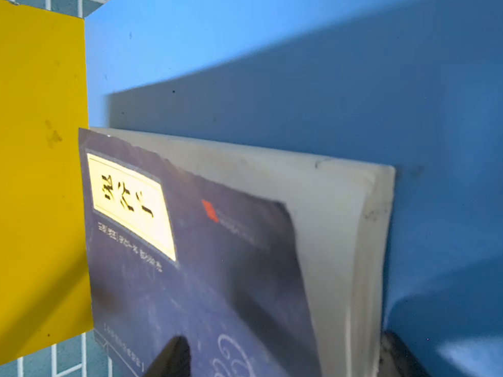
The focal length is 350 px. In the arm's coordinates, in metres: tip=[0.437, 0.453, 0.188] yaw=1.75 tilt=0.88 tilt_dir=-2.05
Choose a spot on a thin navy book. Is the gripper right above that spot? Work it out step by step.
Thin navy book: pixel (189, 244)
Where the gripper would land: (280, 349)
Offset right in the picture ~ -0.042 m
Offset up in the picture ~ 0.021 m
Picture right, in the arm's axes = (cos(yaw), sin(yaw)) = (cos(1.75), sin(1.75)) = (-0.178, 0.984)
Picture up, in the arm's axes = (-sin(yaw), cos(yaw)) = (-0.984, -0.178)
Move = offset right * picture right + offset up * picture up = -0.042 * (-0.178, 0.984) + 0.021 * (-0.984, -0.178) = (-0.013, -0.045) m
New position = tip + move = (0.437, 0.453) + (-0.013, -0.045) = (0.424, 0.408) m
Distance to move = sqrt((-0.013)**2 + (-0.045)**2) = 0.047 m
Lined up (within 0.02 m)? 0.047 >= 0.02, so no
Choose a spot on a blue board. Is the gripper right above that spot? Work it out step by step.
Blue board: pixel (475, 10)
Where the gripper would land: (280, 349)
Offset right in the picture ~ 0.046 m
Offset up in the picture ~ 0.080 m
Picture right, in the arm's axes = (cos(yaw), sin(yaw)) = (cos(1.75), sin(1.75)) = (-0.178, 0.984)
Picture up, in the arm's axes = (-sin(yaw), cos(yaw)) = (-0.984, -0.178)
Move = offset right * picture right + offset up * picture up = 0.046 * (-0.178, 0.984) + 0.080 * (-0.984, -0.178) = (-0.087, 0.031) m
New position = tip + move = (0.437, 0.453) + (-0.087, 0.031) = (0.350, 0.484) m
Distance to move = sqrt((-0.087)**2 + 0.031**2) = 0.092 m
Lined up (within 0.02 m)? 0.092 >= 0.02, so no
